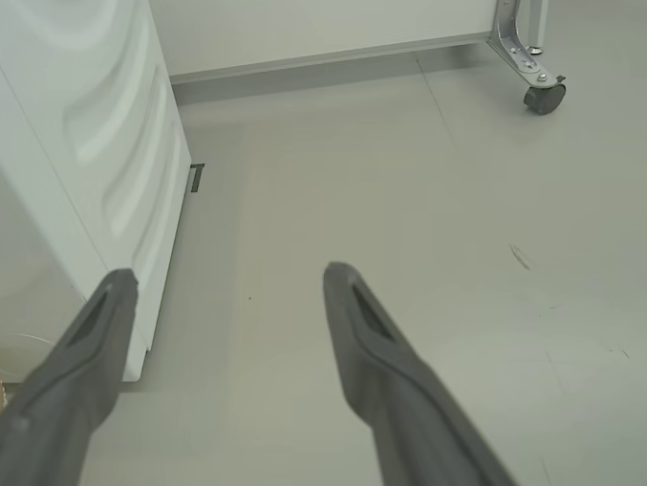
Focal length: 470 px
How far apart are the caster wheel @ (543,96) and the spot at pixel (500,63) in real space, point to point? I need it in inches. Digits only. 7.4
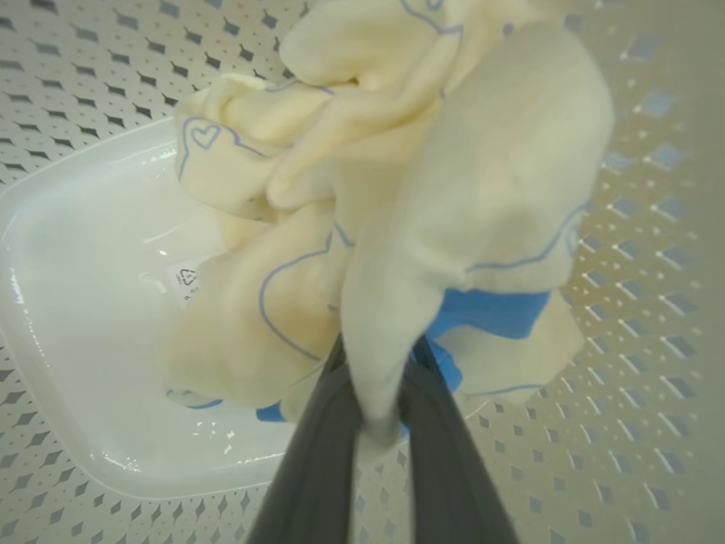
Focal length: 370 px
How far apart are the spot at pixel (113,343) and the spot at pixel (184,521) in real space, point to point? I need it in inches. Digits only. 3.9
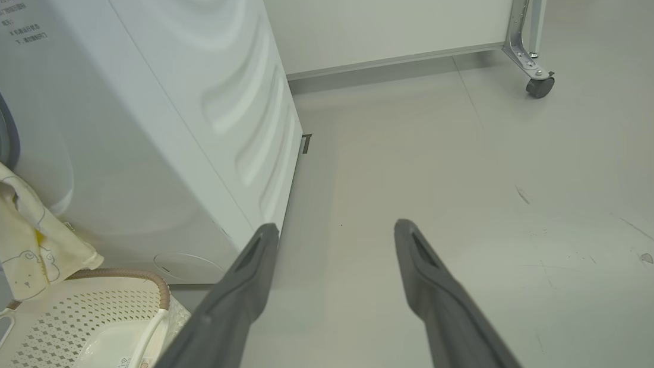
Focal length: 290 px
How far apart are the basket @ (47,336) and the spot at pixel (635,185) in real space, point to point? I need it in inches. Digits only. 40.7
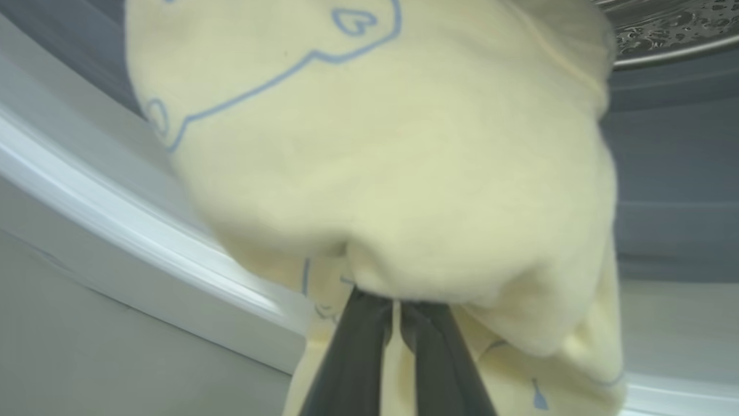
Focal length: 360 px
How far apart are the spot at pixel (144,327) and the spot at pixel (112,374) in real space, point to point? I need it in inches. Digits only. 1.8
